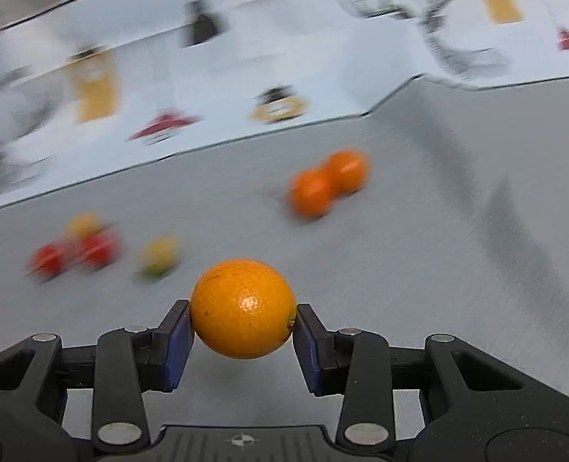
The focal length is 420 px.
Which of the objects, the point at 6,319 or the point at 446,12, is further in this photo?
the point at 446,12

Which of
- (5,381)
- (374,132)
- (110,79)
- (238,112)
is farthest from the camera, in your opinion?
(110,79)

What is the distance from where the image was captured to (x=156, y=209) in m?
0.376

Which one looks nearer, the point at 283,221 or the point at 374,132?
the point at 283,221

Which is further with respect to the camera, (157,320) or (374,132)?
(374,132)

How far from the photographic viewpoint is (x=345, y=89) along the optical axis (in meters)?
0.459

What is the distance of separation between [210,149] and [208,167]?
30 mm

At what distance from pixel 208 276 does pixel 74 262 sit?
26.9cm

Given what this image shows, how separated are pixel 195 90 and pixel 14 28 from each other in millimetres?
289

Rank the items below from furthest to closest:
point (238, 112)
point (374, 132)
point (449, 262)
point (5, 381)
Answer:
point (238, 112)
point (374, 132)
point (449, 262)
point (5, 381)

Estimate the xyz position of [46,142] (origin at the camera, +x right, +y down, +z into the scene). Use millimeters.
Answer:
(-323, -120, 498)

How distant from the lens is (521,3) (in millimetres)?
490

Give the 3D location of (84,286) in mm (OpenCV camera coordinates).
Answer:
(-168, 48, 325)

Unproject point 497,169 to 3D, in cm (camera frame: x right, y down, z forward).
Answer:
(18.2, -5.0, 32.3)

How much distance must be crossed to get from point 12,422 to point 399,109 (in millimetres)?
411

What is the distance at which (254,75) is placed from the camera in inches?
19.84

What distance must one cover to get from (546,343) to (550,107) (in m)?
0.297

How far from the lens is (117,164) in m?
0.438

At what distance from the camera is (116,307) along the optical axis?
0.996 feet

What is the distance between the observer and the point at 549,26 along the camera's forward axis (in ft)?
1.588

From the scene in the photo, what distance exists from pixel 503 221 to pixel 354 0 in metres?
0.391

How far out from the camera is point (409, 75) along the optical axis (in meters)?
0.407

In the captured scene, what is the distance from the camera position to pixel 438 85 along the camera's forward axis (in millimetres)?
395
